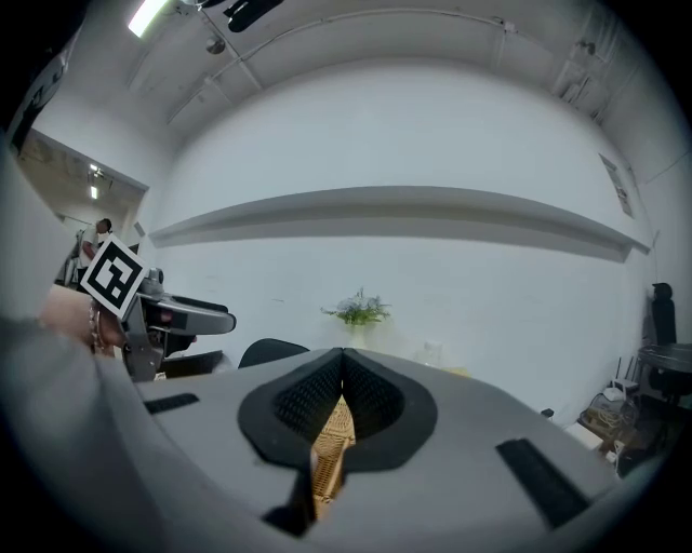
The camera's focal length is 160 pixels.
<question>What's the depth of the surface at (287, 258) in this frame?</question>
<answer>I'd estimate 83.9 cm.</answer>
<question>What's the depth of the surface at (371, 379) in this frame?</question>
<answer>I'd estimate 7.7 cm.</answer>
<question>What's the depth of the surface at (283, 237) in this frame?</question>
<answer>I'd estimate 86.4 cm.</answer>
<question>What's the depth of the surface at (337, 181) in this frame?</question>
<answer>I'd estimate 65.4 cm.</answer>
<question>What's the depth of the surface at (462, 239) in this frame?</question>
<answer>I'd estimate 65.7 cm.</answer>
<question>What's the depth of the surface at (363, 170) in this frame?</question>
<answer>I'd estimate 63.6 cm.</answer>
